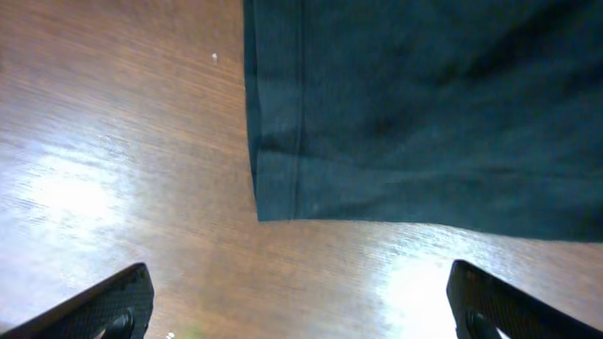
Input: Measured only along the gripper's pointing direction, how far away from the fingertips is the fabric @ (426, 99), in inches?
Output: 3.5
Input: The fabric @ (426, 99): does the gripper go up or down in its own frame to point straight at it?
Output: up
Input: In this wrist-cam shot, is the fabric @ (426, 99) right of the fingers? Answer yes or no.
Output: Yes
